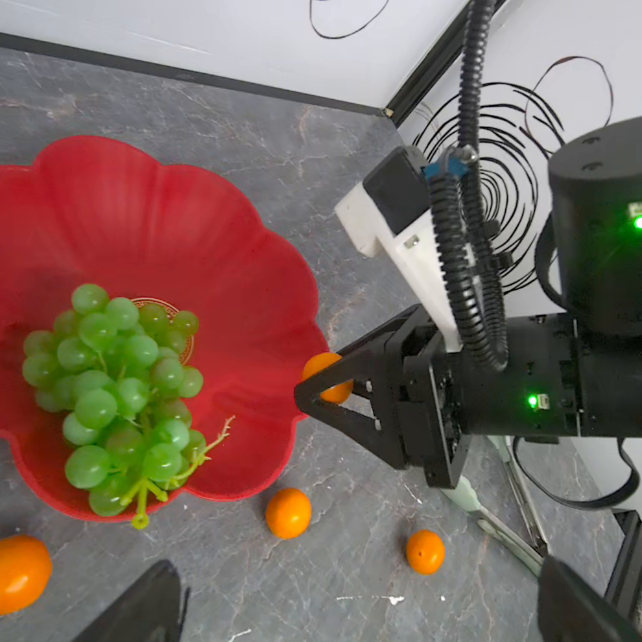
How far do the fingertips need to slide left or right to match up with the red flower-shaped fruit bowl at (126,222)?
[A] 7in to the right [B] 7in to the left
[B]
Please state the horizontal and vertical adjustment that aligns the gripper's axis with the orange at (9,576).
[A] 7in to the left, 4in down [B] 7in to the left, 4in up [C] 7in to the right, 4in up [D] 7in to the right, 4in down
[A]
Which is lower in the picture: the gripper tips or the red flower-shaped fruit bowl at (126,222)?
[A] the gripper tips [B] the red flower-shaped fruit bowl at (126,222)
[A]
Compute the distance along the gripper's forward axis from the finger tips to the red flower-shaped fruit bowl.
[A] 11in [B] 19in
[A]
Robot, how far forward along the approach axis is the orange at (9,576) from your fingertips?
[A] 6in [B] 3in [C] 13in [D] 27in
[B]
